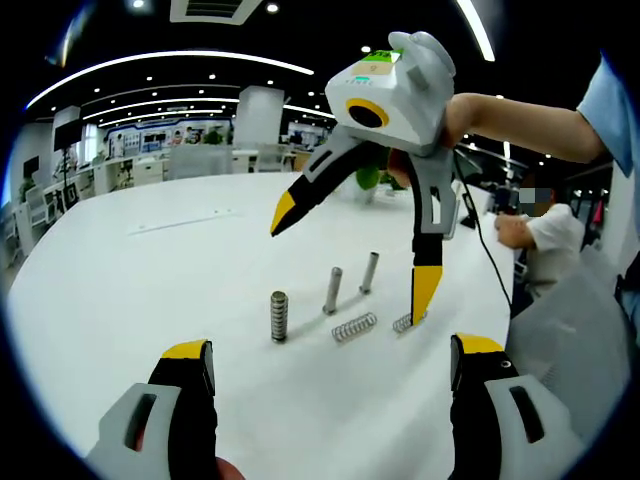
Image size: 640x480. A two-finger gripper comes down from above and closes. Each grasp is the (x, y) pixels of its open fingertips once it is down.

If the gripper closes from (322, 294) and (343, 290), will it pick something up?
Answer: Yes

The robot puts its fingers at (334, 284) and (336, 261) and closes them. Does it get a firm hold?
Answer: No

